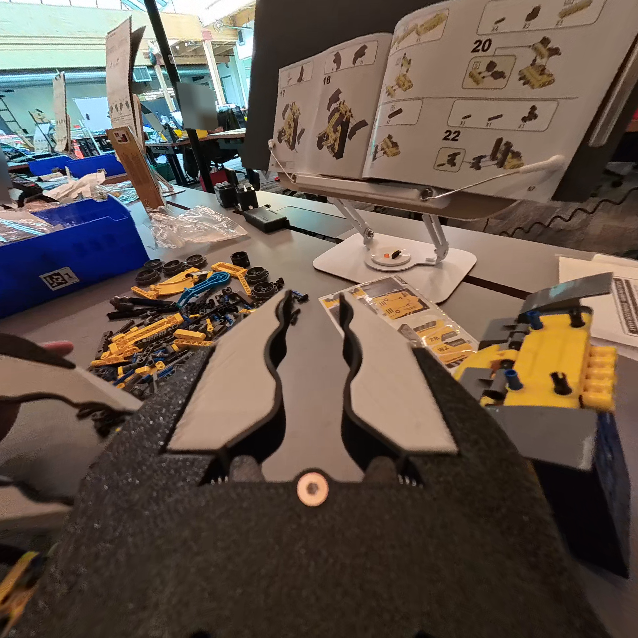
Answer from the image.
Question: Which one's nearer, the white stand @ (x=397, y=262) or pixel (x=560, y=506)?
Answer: pixel (x=560, y=506)

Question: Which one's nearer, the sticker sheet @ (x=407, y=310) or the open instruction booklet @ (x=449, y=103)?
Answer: open instruction booklet

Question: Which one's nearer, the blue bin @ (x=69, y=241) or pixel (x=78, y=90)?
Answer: blue bin @ (x=69, y=241)

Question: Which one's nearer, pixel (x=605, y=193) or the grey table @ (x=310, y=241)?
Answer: grey table @ (x=310, y=241)

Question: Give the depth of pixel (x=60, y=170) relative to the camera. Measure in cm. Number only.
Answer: 204.2

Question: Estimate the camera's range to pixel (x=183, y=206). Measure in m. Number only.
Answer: 1.020

